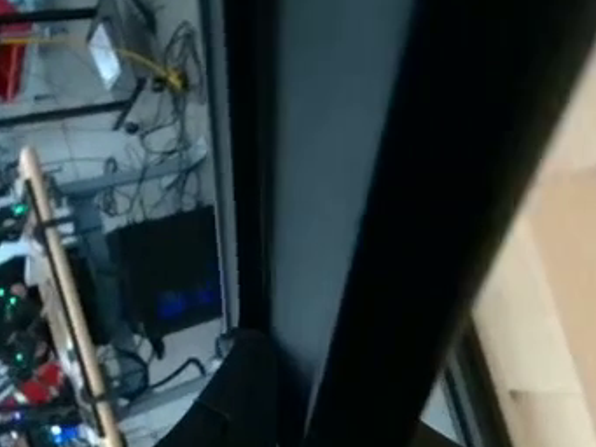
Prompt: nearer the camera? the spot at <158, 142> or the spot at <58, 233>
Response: the spot at <58, 233>

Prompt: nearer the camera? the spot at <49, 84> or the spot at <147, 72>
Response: the spot at <147, 72>

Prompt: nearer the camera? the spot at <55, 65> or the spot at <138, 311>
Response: the spot at <138, 311>

